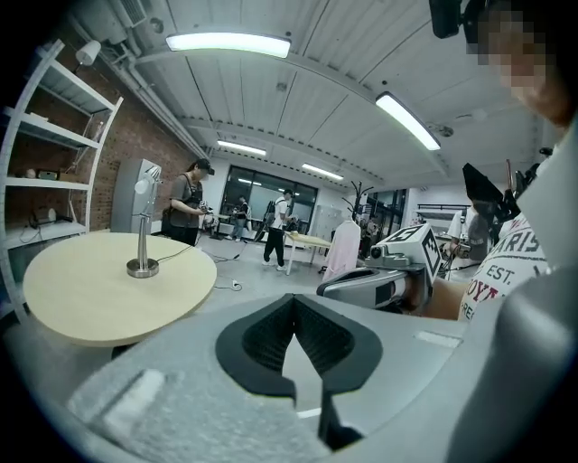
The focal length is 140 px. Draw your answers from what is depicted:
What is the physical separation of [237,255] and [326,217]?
3.282 meters

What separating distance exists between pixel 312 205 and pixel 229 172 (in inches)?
122.28

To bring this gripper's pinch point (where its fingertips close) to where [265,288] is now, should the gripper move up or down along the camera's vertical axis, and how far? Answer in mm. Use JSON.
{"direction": "down", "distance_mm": 836}

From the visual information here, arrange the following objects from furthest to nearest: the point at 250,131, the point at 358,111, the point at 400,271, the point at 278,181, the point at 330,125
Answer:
the point at 278,181 > the point at 250,131 > the point at 330,125 > the point at 358,111 > the point at 400,271

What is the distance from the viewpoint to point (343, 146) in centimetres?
247.0

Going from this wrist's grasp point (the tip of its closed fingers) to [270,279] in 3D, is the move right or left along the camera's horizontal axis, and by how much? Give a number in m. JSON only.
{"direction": "left", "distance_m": 0.315}

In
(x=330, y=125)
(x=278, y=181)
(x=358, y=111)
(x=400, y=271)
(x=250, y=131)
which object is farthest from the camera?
(x=278, y=181)

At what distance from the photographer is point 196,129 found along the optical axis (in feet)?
8.483

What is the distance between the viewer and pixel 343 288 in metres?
0.124

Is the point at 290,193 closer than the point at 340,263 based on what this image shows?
No

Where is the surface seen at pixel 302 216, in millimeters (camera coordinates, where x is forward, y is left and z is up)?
(4843, -490, 442)

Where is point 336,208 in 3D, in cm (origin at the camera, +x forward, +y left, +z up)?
(513.3, -188.0, 80.1)

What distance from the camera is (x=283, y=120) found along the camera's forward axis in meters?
2.103

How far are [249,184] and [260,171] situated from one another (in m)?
0.562

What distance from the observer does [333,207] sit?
16.700 feet

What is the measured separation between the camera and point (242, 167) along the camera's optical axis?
166.70 inches

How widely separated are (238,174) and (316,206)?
2943 millimetres

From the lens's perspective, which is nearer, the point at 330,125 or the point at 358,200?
the point at 358,200

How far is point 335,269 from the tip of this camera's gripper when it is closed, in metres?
1.578

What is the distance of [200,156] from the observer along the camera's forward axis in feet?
11.872

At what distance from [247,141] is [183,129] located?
1564 mm

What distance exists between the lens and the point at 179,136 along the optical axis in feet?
7.461

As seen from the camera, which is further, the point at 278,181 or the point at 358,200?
the point at 278,181

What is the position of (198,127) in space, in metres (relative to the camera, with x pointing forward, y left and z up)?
(2.248, 1.978, 2.216)

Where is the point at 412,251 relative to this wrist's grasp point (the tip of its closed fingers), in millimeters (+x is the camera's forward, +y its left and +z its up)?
(33, -157, 23)

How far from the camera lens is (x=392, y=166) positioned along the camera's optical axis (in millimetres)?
2506

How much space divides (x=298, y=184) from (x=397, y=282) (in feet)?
15.864
